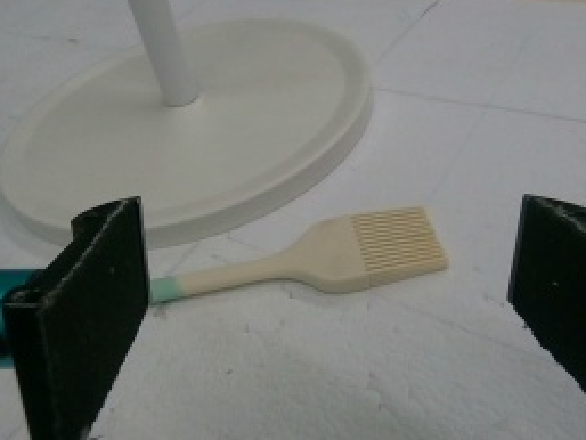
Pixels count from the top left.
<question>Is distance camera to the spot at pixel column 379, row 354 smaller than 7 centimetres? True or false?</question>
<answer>False</answer>
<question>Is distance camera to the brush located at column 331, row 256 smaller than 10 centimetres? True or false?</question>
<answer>False</answer>
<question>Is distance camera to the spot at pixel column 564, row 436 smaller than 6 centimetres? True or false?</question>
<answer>False</answer>
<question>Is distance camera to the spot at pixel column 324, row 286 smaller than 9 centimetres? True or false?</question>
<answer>False</answer>
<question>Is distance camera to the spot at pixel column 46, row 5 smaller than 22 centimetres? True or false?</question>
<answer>False</answer>
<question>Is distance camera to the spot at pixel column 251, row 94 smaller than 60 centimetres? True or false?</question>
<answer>True</answer>
